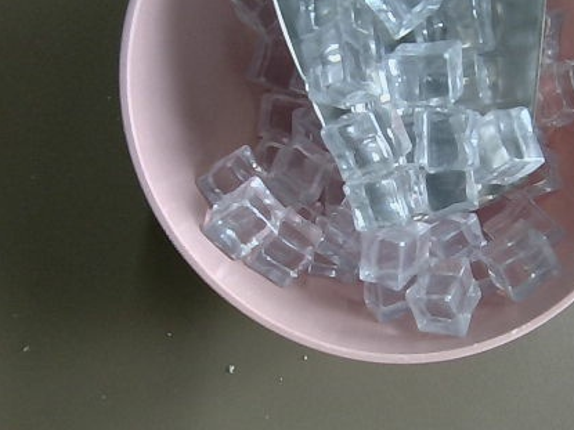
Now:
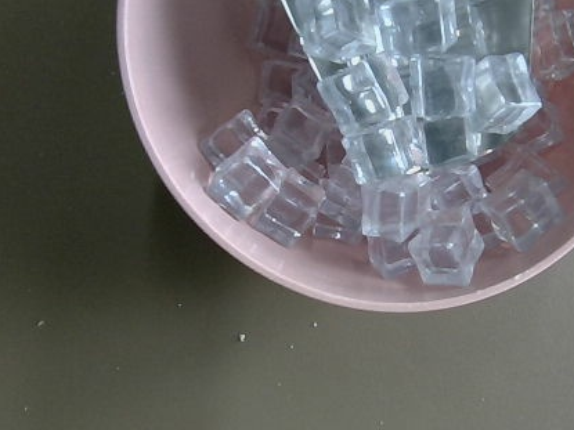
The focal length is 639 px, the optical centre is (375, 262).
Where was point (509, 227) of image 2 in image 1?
[506, 277]
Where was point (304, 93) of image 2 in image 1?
[306, 133]
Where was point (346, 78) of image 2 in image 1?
[350, 127]
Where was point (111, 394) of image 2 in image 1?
[95, 423]
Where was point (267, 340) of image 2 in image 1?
[256, 372]
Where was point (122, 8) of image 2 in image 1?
[125, 48]
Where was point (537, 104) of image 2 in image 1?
[539, 159]
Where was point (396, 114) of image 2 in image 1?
[398, 163]
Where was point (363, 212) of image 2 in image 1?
[361, 256]
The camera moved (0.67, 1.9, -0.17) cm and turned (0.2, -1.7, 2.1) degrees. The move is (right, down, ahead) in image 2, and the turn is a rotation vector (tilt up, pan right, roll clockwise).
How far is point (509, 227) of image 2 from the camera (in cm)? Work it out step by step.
Same point in image 1: (506, 277)
Lens distortion: small
With the camera's turn undone = (506, 277) rotated by (-0.2, 1.7, -2.1) degrees = (526, 274)
Shift in y = 274 - 227 = 47 px
Pixels from centre = 274 - 262 = 12 px
Depth = (focal length · move down - pixels from centre · move ahead) / shift = (639 · 1.9 - 12 · (-0.17)) / 47 = (1214.1 - (-2.04)) / 47 = 1216.14 / 47 = 25.9 cm
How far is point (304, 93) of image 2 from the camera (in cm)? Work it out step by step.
Same point in image 1: (306, 133)
Lens distortion: small
With the camera's turn undone = (306, 133) rotated by (-0.2, 1.7, -2.1) degrees = (321, 138)
Shift in y = 138 - 93 = 45 px
Pixels from centre = 138 - 262 = -124 px
Depth = (focal length · move down - pixels from centre · move ahead) / shift = (639 · 1.9 - (-124) · (-0.17)) / 45 = (1214.1 - 21.08) / 45 = 1193.02 / 45 = 26.5 cm
